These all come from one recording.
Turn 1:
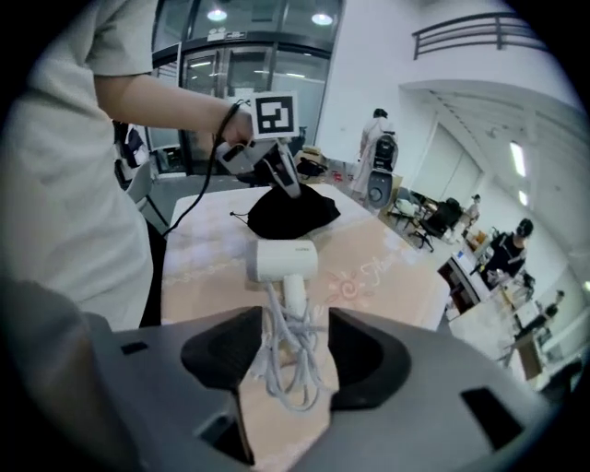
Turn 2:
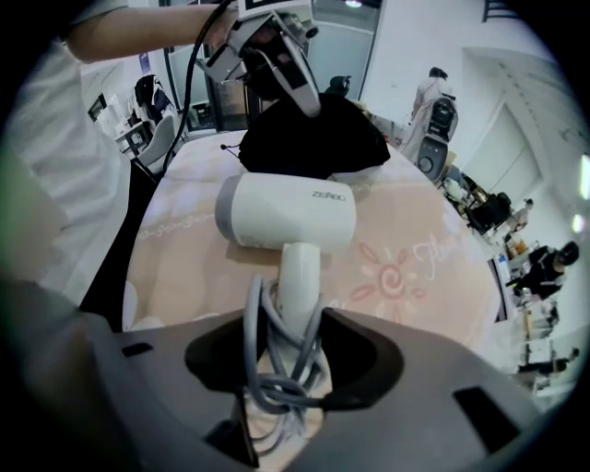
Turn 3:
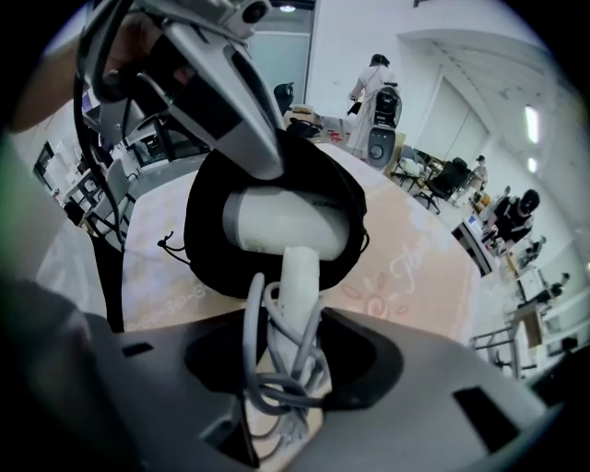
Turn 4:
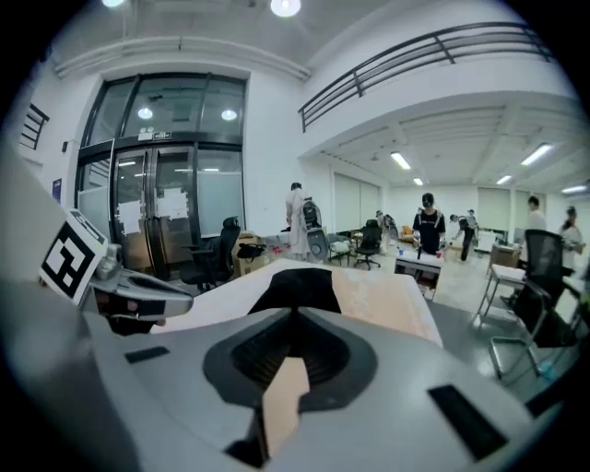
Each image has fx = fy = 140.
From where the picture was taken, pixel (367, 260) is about 3.187 m away.
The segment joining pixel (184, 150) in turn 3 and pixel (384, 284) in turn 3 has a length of 3.348 m.
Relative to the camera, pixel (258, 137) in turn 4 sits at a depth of 2.332 m.
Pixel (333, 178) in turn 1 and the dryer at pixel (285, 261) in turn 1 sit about 1.939 m from each other.
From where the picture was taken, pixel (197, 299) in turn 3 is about 0.150 m away.
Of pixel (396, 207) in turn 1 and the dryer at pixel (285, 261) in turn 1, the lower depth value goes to the dryer at pixel (285, 261) in turn 1.
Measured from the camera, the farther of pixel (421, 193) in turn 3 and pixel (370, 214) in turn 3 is pixel (421, 193) in turn 3.
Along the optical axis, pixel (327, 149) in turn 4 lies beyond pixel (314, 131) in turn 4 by 0.654 m.
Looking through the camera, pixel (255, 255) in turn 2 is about 0.152 m away.
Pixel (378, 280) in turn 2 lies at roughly 0.147 m from the camera.
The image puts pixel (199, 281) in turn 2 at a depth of 0.129 m.
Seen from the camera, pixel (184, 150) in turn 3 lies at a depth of 1.950 m.
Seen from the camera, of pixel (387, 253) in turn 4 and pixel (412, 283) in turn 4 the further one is pixel (387, 253) in turn 4.
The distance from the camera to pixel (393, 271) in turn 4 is 2.764 m.
